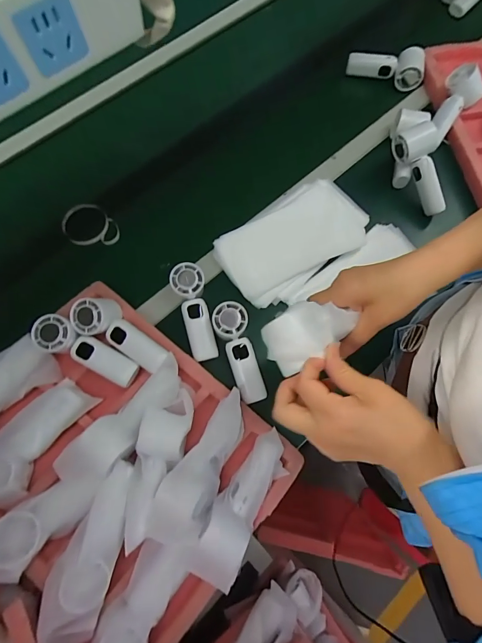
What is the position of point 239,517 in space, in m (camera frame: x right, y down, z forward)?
(-0.001, 0.250, 0.440)

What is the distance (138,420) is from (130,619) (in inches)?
8.67

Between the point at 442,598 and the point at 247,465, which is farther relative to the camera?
the point at 247,465

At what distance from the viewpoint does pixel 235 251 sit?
23.81 inches

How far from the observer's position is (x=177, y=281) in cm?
53.7

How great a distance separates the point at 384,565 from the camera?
76.9cm

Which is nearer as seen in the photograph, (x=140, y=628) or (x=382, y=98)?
(x=140, y=628)

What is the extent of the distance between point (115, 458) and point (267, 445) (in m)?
0.202

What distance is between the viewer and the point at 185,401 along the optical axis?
0.474 meters

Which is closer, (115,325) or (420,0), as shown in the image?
(115,325)

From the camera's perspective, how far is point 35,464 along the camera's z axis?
473mm

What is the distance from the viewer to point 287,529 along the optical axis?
79.6cm

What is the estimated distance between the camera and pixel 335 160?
68.3cm

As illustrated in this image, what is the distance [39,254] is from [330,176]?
56.6 centimetres

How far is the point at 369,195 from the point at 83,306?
1.755ft

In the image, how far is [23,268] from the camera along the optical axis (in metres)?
0.613

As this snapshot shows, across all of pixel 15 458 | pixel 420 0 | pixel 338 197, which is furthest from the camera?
pixel 420 0

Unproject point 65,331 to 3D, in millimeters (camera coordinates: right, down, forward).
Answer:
(-251, 15, 494)

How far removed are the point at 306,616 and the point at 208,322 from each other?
0.545m

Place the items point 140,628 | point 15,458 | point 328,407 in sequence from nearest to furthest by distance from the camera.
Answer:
point 328,407 < point 140,628 < point 15,458

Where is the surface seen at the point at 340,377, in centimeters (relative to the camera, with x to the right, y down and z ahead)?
(8.7, 4.9, 30.1)

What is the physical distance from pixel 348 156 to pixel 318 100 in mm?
152

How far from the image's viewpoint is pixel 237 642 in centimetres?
56.7
